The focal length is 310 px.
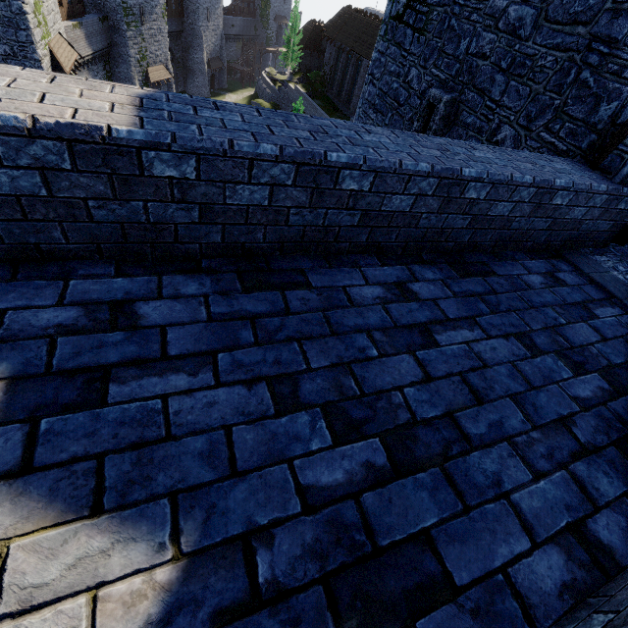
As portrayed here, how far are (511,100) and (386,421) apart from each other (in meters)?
6.70

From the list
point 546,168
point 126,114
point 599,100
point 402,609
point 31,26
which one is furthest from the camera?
point 31,26

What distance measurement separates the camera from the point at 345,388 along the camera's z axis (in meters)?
2.27

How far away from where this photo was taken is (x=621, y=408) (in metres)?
2.76

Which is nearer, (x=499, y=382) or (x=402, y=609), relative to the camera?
(x=402, y=609)

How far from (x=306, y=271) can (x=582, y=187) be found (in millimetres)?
3733

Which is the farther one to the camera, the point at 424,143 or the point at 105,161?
the point at 424,143

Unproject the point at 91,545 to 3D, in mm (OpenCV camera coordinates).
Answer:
(-977, 1016, 1381)

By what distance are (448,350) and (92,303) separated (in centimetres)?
285

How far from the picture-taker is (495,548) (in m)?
1.76

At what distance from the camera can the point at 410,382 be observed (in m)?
2.45

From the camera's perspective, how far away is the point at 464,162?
3.29 m

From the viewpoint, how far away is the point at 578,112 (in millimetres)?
4879

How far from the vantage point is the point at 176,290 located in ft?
8.20

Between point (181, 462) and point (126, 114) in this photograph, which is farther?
point (126, 114)

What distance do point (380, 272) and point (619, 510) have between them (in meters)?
2.54

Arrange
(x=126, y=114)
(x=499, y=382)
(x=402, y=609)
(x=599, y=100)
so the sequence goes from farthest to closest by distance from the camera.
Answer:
1. (x=599, y=100)
2. (x=499, y=382)
3. (x=126, y=114)
4. (x=402, y=609)

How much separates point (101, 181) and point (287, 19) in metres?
98.8

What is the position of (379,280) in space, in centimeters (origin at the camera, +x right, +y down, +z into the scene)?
(67, -35, 324)

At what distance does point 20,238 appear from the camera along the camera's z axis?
223cm

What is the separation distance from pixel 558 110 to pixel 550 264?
2751 mm

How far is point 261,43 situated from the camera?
2707 inches

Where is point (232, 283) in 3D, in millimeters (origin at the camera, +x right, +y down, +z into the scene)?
(-709, -268, 2719)
